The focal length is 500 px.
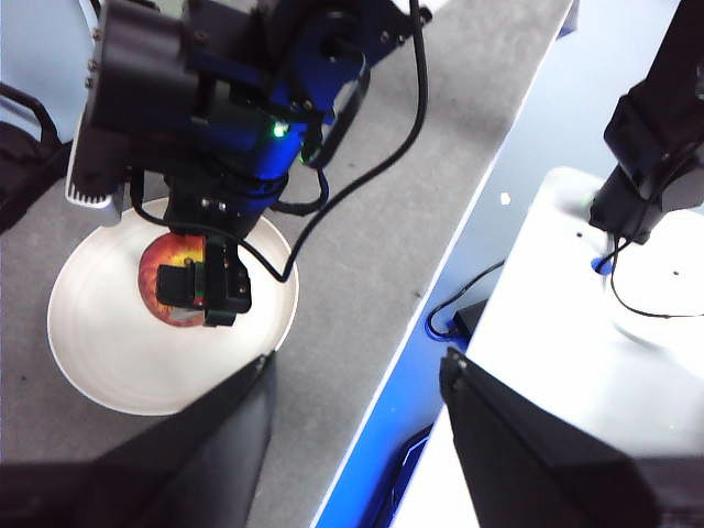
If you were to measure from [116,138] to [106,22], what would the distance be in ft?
0.19

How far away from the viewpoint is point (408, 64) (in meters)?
0.60

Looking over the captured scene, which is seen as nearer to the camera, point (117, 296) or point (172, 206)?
point (172, 206)

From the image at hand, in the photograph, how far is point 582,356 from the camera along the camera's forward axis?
426 millimetres

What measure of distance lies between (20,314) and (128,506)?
1.452 ft

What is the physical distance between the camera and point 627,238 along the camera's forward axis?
473 millimetres

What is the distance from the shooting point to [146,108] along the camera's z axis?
230mm

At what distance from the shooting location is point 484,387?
10.6 centimetres

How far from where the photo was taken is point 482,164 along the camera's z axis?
0.53 meters

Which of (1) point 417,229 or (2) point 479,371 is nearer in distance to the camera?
(2) point 479,371

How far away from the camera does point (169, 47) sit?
22.3 centimetres

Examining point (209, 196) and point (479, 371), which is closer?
point (479, 371)

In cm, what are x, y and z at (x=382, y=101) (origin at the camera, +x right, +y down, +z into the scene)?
(2.5, -18.5, 56.8)

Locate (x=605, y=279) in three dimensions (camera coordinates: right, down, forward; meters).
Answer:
(0.225, 0.014, 0.461)

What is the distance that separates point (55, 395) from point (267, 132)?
11.41 inches

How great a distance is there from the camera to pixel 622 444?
394 mm

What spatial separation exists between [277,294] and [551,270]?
251 millimetres

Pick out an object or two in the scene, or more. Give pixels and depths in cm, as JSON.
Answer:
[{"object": "apple", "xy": [151, 268], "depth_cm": 36.2}]
